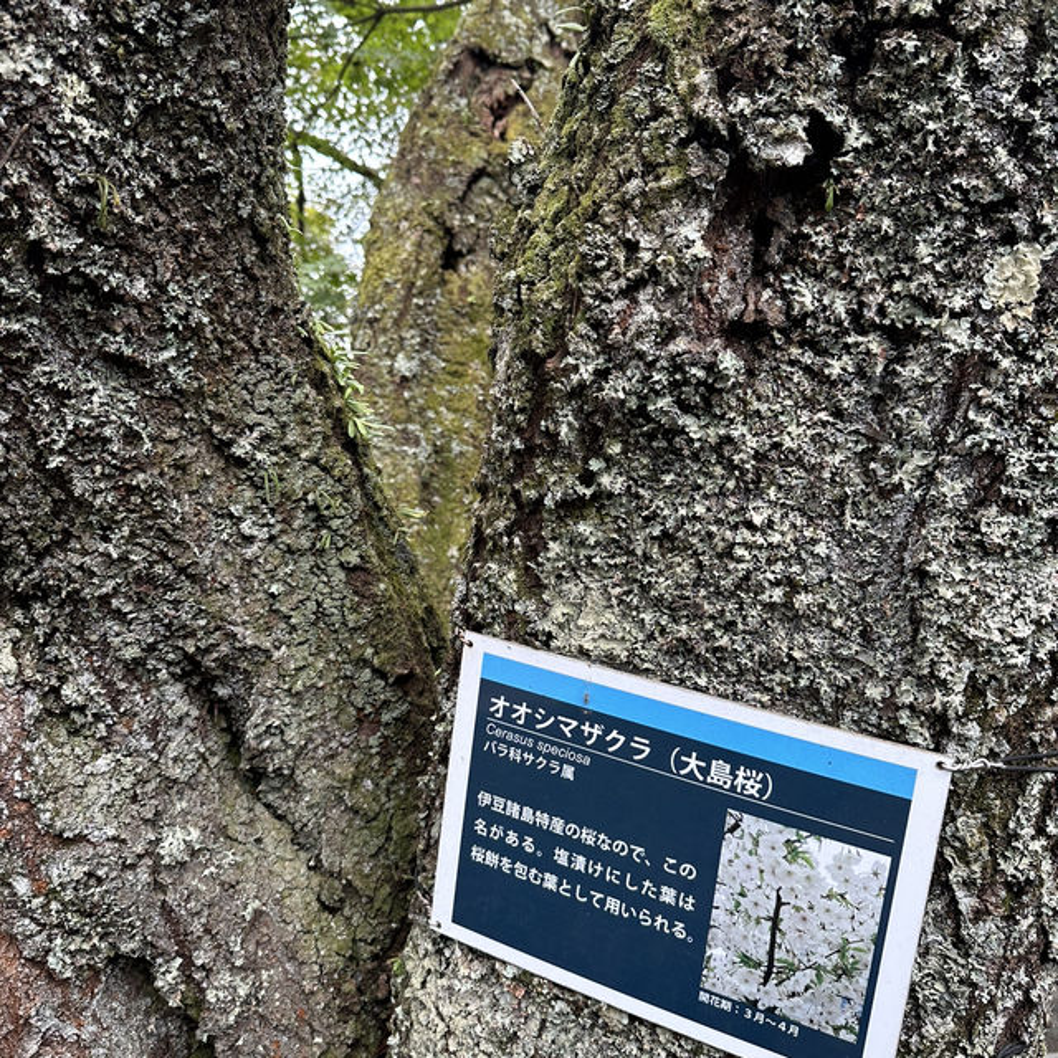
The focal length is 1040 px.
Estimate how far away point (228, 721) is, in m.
0.58
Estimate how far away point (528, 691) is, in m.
0.54
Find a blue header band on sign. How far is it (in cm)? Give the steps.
Position in the image: (703, 726)
Edges: (481, 663), (911, 786)
Size in the image = √((911 − 481)² + (786 − 663)²) = 447 px
Physical size ≈ 21.5 cm
Depth = focal length × physical size ÷ size in the image = 1040 × 21.5 ÷ 447 = 50.0 cm
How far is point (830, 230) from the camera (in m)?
0.47
